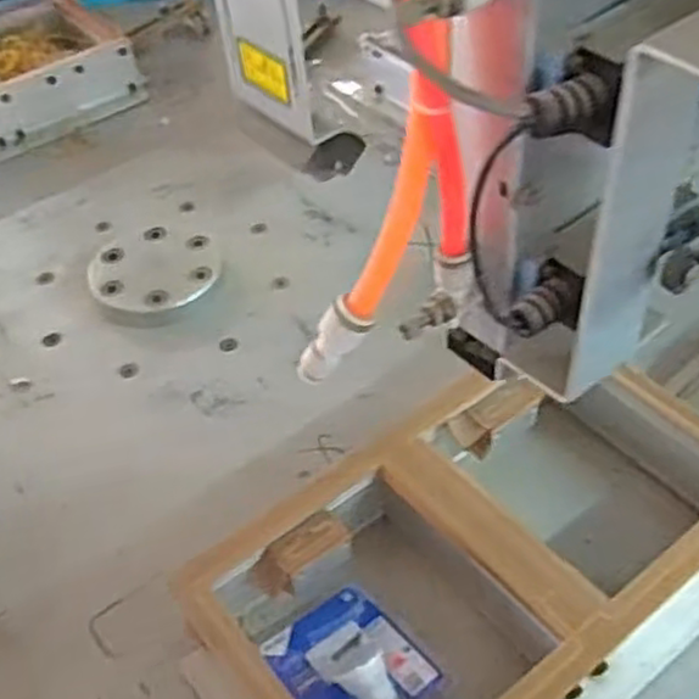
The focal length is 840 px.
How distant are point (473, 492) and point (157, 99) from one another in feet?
2.26

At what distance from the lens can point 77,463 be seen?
0.63m

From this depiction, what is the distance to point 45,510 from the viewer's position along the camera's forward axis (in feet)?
1.96

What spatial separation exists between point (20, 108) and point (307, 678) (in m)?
0.75

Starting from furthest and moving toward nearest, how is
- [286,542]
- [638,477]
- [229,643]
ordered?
[638,477]
[286,542]
[229,643]

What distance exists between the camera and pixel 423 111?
0.27 metres

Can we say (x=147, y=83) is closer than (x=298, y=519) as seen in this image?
No

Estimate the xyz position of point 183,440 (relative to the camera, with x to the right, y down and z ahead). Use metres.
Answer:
(-0.126, 0.069, 0.633)

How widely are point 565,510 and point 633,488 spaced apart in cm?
4.8

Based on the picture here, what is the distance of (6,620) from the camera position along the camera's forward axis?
54.9 cm

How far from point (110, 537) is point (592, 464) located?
345mm

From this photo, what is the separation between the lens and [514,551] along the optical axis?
48.8 cm

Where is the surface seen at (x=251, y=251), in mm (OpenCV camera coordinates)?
(-91, -90, 777)

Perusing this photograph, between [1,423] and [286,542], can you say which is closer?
[286,542]

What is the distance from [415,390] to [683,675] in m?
0.27

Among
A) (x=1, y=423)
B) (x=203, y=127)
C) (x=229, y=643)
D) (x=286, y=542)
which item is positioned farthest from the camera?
(x=203, y=127)

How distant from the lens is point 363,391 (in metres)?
0.66

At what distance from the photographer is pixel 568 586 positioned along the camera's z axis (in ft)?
1.54

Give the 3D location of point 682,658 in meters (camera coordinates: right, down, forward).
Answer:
(0.201, 0.187, 0.499)

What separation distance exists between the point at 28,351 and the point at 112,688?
325mm

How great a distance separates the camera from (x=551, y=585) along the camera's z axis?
0.47 m

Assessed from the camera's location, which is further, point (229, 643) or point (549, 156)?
point (229, 643)

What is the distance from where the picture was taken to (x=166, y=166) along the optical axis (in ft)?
3.01
